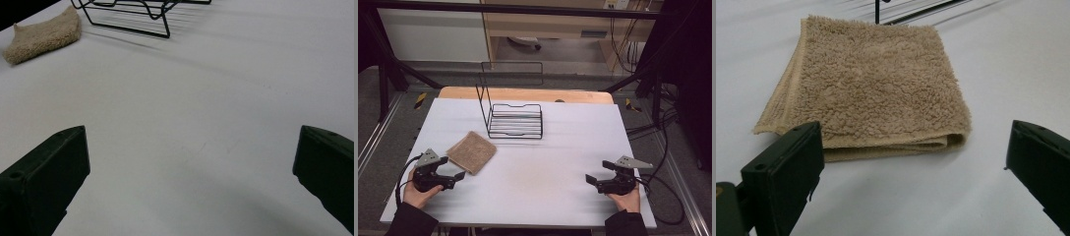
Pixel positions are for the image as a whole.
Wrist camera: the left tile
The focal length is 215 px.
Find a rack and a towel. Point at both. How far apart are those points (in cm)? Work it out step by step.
Rack: at (130, 15), depth ≈ 38.7 cm
Towel: at (43, 33), depth ≈ 37.7 cm
Gap across the image ≈ 15.7 cm
Depth gap = 38.7 − 37.7 = 1.0 cm
Total distance = √(gap across the image² + depth gap²) = √(15.7² + 1.0²) = 15.7 cm
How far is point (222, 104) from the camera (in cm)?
18.6
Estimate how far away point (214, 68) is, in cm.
22.3
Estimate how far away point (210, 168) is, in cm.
14.8
